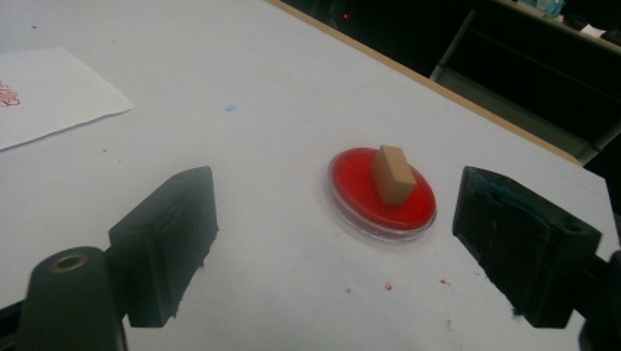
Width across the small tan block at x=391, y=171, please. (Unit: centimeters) 2.5cm
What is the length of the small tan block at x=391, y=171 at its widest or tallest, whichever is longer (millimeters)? 36mm
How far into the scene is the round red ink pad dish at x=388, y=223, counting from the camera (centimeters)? 19.4cm
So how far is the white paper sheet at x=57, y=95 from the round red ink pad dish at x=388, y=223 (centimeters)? 23.4cm
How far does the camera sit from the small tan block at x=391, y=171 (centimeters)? 19.2cm
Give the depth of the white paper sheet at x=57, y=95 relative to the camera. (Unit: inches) 8.4in
